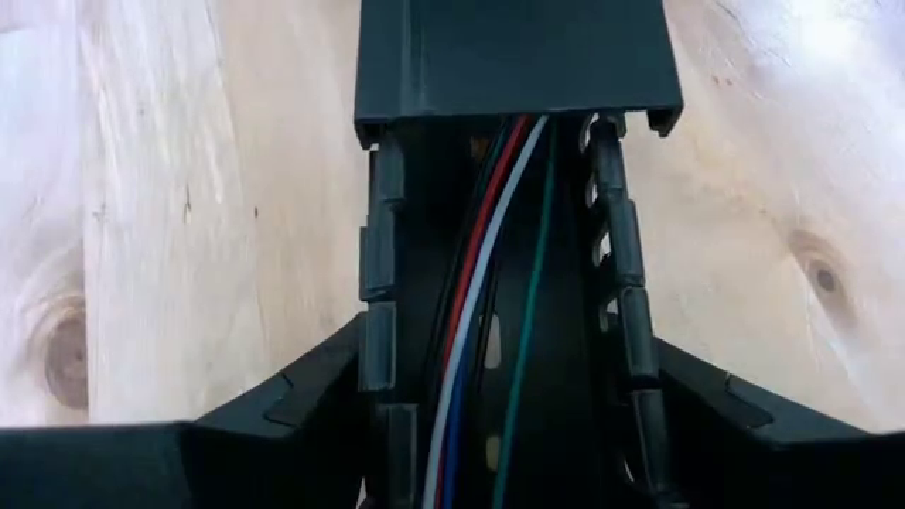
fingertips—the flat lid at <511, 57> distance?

Close to 62 mm.

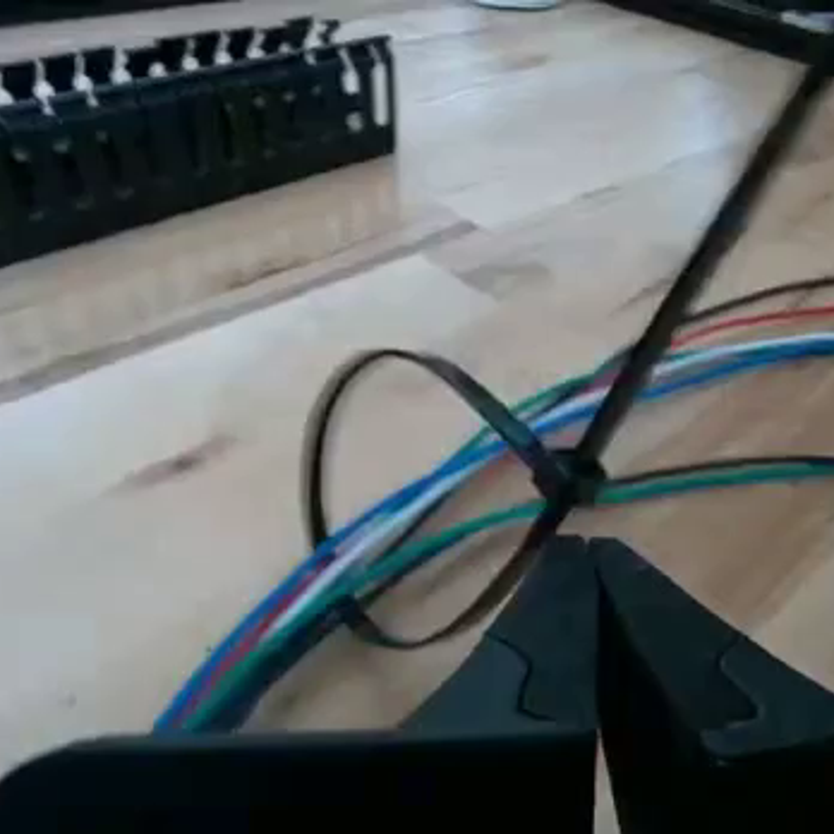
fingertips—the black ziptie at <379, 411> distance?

Close to 120 mm.

